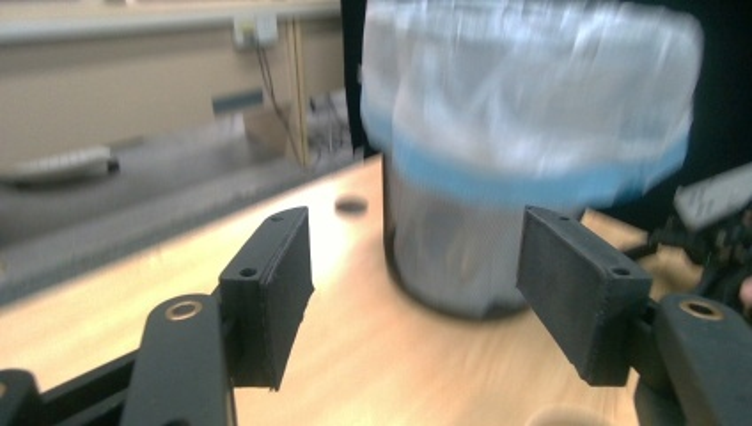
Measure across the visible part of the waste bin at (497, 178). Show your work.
Real size: about 22.1 cm
Edge pixels: (391, 158), (683, 158)
Size in pixels = 683 - 391 = 292 px
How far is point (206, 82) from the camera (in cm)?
141.2
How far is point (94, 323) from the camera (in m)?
0.368
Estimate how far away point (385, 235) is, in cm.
42.7
